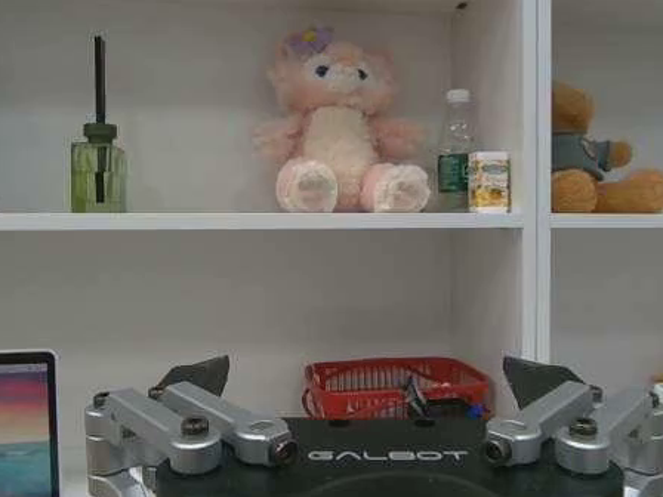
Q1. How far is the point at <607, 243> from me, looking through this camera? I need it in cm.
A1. Approximately 100.0 cm.

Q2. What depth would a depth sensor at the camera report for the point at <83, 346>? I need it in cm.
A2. Approximately 86.7 cm.

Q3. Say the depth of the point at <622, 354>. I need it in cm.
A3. Approximately 102.0 cm.

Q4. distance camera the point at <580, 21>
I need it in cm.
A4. Approximately 94.4 cm.

